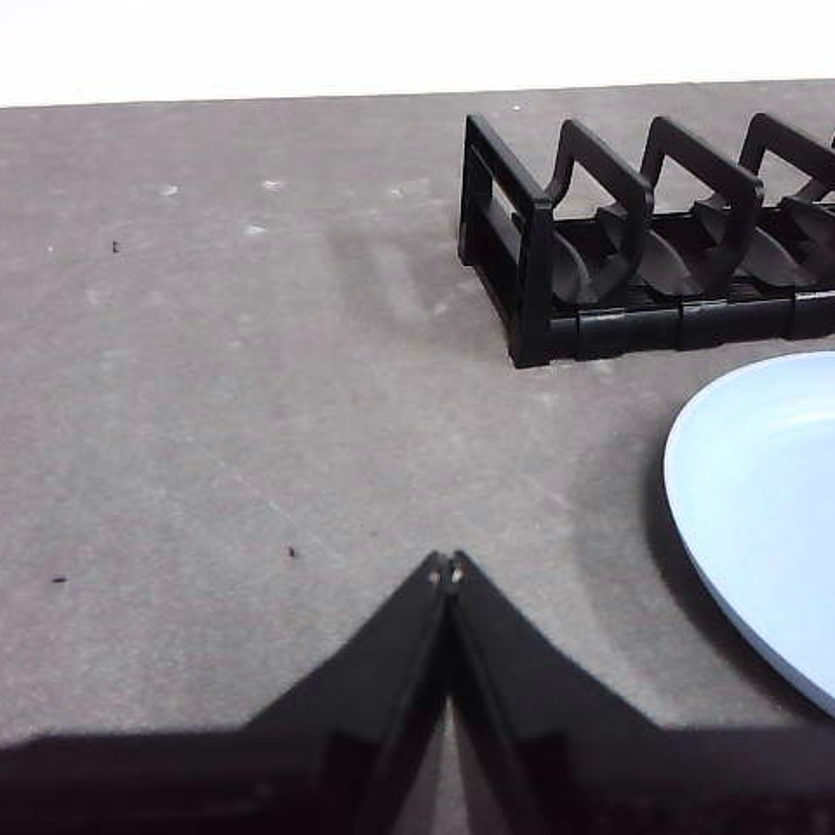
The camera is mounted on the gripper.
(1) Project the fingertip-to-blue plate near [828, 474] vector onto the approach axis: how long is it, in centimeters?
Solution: 16.0 cm
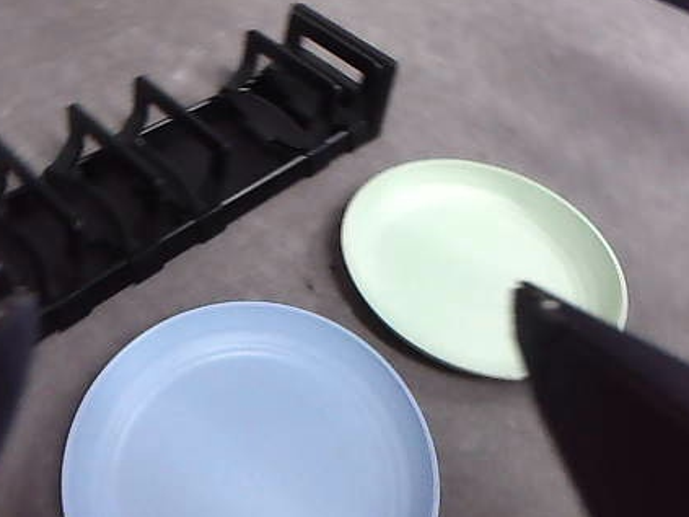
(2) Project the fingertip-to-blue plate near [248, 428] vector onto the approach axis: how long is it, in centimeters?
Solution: 23.5 cm
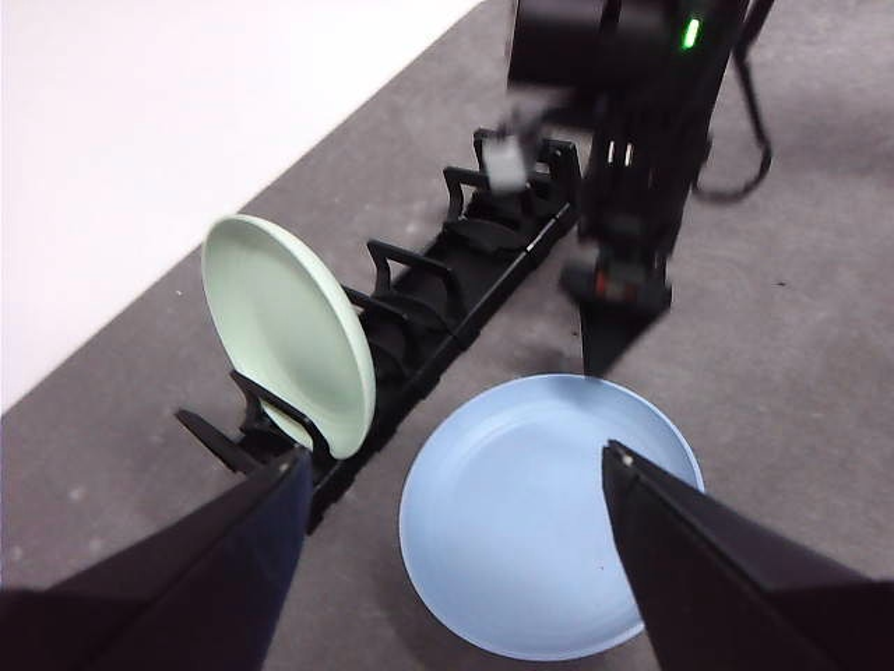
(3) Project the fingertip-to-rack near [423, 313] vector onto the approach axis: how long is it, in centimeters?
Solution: 42.2 cm
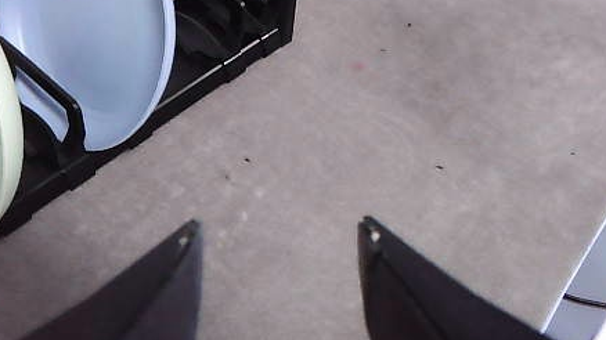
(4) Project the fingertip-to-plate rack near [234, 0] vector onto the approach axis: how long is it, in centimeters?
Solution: 43.5 cm
